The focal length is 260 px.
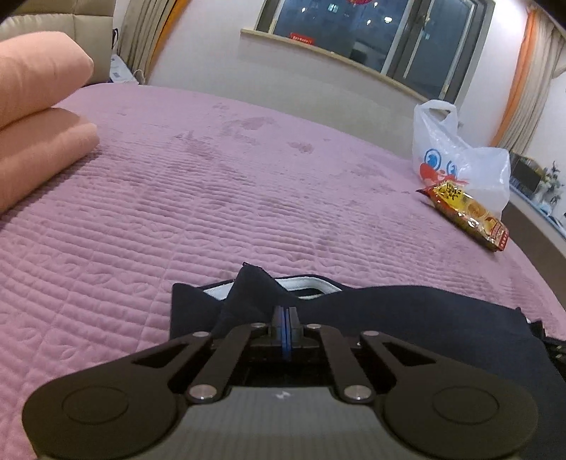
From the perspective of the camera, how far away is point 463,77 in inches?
52.39

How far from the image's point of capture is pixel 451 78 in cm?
136.8

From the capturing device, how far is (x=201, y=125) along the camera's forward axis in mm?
507

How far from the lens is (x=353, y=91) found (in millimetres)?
1404

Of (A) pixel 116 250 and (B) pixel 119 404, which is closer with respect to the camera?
(B) pixel 119 404

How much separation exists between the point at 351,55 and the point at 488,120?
4.056 feet

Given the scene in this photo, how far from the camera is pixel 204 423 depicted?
0.048 meters

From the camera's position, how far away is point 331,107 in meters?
1.457

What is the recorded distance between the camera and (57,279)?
139 millimetres

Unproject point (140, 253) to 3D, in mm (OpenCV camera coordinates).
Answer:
(-110, 2, 188)

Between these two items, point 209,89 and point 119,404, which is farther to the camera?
point 209,89

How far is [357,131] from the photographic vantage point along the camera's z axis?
1548 mm

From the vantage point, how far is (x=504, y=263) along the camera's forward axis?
0.479 m

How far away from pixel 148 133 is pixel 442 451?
50.8cm

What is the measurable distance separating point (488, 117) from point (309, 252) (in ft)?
7.481

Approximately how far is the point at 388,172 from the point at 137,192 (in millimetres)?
635

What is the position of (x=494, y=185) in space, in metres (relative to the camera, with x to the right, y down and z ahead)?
(0.641, -0.197, 0.587)

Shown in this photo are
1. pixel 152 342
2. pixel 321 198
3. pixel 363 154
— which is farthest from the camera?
pixel 363 154

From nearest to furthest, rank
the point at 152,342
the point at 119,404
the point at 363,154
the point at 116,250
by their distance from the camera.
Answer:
1. the point at 119,404
2. the point at 152,342
3. the point at 116,250
4. the point at 363,154

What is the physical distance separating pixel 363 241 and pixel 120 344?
276mm

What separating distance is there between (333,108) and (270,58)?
50.2cm

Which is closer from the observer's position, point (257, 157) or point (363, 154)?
point (257, 157)

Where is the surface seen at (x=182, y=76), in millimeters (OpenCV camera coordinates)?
(-605, -1068, 1285)
